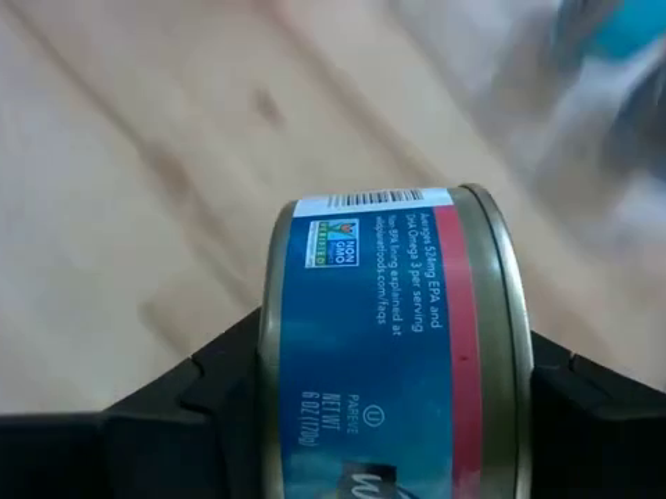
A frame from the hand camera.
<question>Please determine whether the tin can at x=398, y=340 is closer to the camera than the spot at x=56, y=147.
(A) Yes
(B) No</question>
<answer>A</answer>
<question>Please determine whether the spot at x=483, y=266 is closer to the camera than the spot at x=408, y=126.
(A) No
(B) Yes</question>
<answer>B</answer>
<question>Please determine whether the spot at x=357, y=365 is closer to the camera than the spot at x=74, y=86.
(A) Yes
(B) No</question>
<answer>A</answer>
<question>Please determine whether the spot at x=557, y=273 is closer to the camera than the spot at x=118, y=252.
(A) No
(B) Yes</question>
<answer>A</answer>
